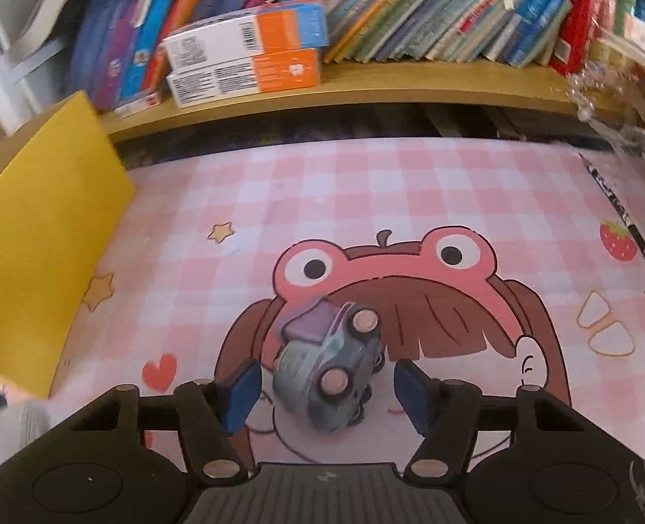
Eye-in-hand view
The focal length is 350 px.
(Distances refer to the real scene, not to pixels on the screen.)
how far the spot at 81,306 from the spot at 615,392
37.0 centimeters.
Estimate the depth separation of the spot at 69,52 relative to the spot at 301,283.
9.6 centimeters.
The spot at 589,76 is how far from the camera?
26.1 centimeters.
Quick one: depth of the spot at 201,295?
22.0 centimeters.
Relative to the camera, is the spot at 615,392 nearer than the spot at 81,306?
Yep.
